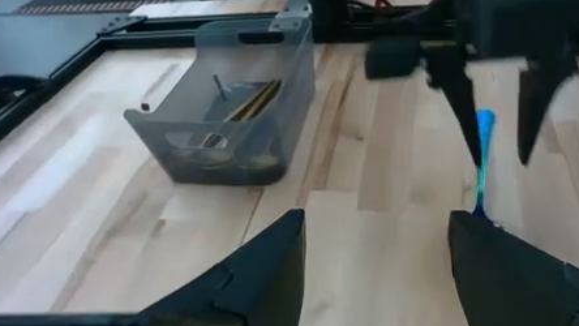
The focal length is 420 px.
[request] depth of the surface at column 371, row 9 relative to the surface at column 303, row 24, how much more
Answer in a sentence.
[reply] The surface at column 371, row 9 is more remote from the camera than the surface at column 303, row 24 by 4.7 inches.
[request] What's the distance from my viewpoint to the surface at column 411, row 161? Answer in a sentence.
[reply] The distance from the camera to the surface at column 411, row 161 is 15.1 inches.
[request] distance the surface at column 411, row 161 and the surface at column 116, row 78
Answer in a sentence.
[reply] The segment joining the surface at column 411, row 161 and the surface at column 116, row 78 has a length of 17.2 inches.
